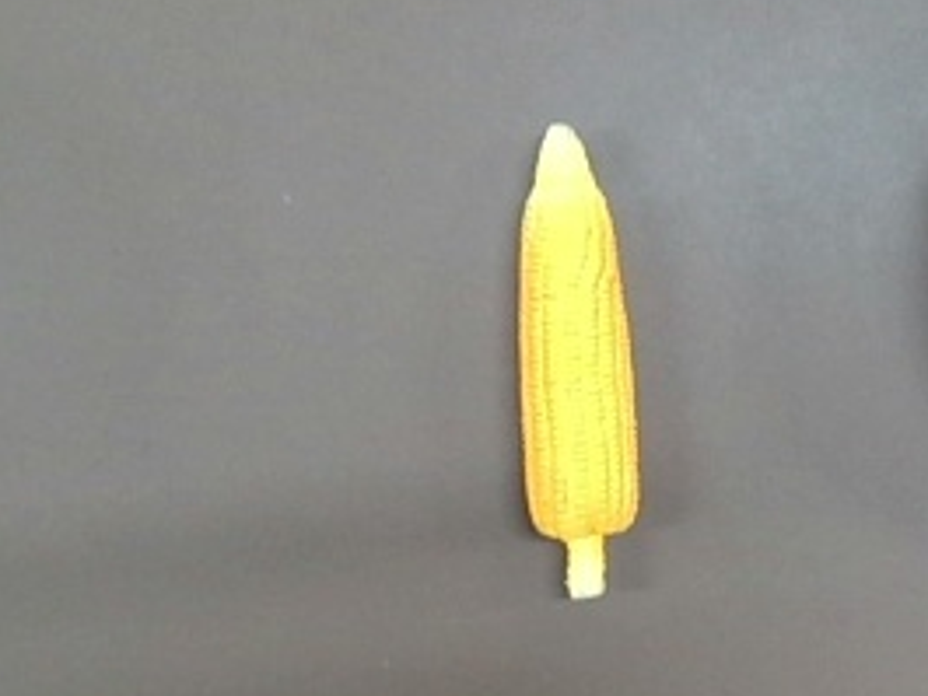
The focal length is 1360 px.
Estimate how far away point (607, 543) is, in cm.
63.4
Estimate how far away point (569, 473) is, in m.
0.583
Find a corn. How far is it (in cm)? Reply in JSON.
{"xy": [579, 379], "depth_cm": 57.6}
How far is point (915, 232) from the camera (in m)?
0.611
